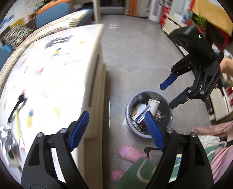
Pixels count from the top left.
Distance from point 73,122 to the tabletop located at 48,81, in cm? 22.0 cm.
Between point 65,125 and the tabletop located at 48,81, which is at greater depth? The tabletop located at 48,81.
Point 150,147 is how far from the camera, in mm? 499 mm.
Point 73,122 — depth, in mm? 86 mm.
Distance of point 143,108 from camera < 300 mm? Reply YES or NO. NO.
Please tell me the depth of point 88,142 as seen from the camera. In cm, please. 40.9 cm.
